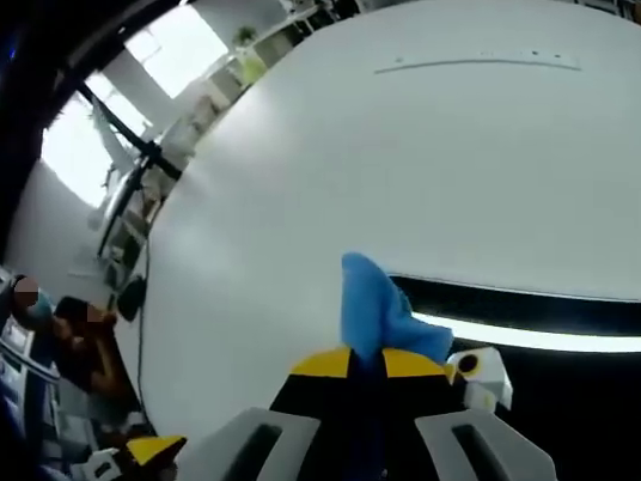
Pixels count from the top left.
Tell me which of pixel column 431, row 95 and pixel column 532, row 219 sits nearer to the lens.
Pixel column 532, row 219.
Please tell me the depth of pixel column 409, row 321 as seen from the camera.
11.3 centimeters.
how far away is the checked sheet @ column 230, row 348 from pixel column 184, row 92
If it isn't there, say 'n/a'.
n/a
